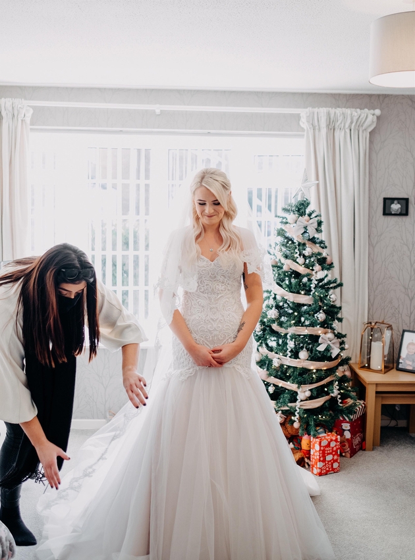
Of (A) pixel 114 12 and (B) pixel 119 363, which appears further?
(B) pixel 119 363

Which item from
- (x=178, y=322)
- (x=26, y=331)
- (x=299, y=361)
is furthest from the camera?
(x=299, y=361)

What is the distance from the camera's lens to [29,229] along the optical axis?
369 cm

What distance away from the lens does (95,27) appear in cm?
261

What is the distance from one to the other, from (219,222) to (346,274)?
1.78 meters

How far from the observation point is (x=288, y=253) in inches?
129

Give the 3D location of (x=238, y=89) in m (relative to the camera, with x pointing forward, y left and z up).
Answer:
(3.71, -0.24, 1.51)

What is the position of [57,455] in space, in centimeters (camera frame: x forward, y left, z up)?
(161, 52, -61)

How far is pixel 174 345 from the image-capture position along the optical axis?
2213 mm

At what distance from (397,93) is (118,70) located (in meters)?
2.19

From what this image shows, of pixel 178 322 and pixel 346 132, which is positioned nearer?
pixel 178 322

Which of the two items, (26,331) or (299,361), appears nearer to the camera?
(26,331)

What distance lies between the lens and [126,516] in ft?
6.66

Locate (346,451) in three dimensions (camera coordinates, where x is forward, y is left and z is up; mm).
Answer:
(3301, -985, -1215)

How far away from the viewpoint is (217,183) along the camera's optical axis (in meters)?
2.19

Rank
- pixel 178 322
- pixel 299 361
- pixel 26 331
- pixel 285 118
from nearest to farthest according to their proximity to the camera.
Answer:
pixel 26 331 → pixel 178 322 → pixel 299 361 → pixel 285 118

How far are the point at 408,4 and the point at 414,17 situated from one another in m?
0.22

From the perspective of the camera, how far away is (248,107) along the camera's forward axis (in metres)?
3.74

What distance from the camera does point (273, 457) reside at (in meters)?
2.06

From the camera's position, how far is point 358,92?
12.3 feet

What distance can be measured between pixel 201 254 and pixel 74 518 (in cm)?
136

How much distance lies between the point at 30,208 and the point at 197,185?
2.21 m

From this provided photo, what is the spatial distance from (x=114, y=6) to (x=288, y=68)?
1351 millimetres
